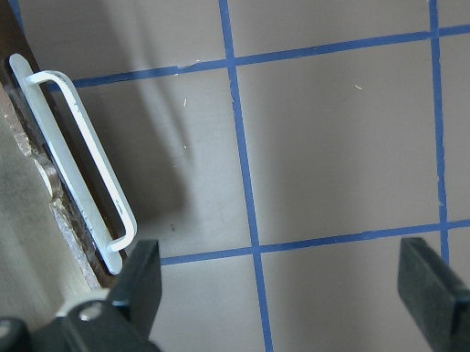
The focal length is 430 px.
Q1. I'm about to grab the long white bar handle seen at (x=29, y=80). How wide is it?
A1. 3.7 centimetres

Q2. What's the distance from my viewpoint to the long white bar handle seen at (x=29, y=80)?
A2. 34.5 centimetres

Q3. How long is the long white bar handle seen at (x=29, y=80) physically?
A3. 16.3 centimetres

